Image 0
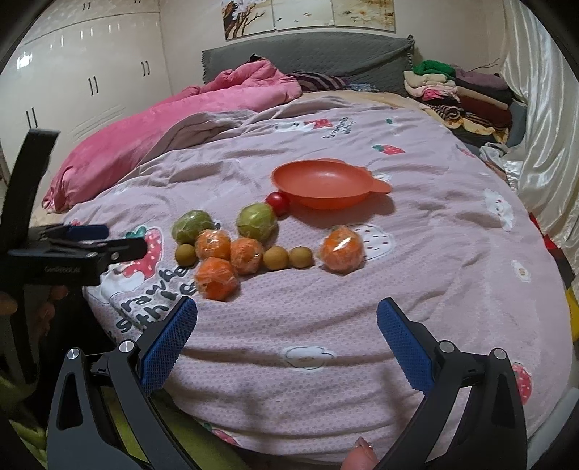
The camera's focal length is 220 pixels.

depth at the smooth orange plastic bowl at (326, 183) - 32.1cm
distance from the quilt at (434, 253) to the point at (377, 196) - 10.7cm
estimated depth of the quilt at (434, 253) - 20.1cm
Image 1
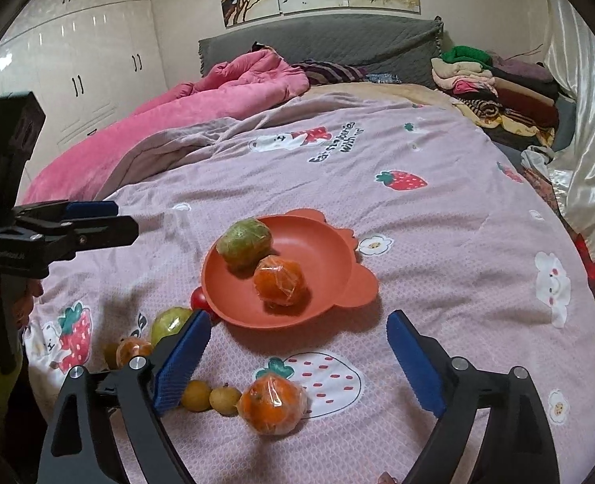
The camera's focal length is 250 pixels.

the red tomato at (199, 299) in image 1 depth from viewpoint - 19.5cm
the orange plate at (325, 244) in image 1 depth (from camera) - 23.9cm
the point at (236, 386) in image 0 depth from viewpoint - 13.7cm
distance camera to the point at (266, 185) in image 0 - 33.9cm
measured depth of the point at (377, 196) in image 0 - 27.0cm
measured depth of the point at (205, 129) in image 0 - 52.0cm
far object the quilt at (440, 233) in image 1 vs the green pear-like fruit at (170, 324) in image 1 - the quilt
